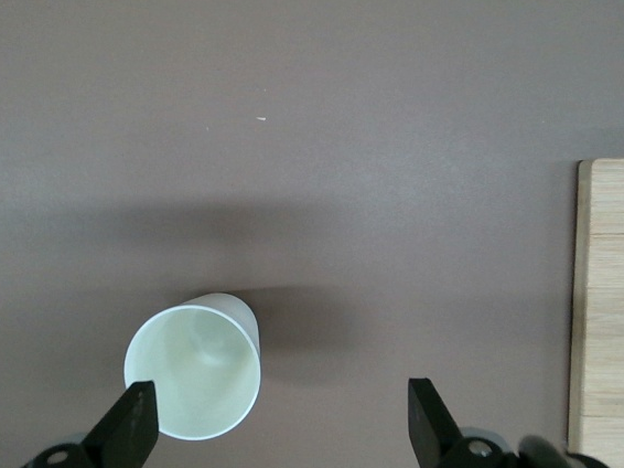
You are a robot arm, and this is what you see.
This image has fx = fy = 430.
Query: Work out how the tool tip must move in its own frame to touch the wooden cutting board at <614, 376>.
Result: Shift 228 mm to the right, 60 mm down and 127 mm forward.
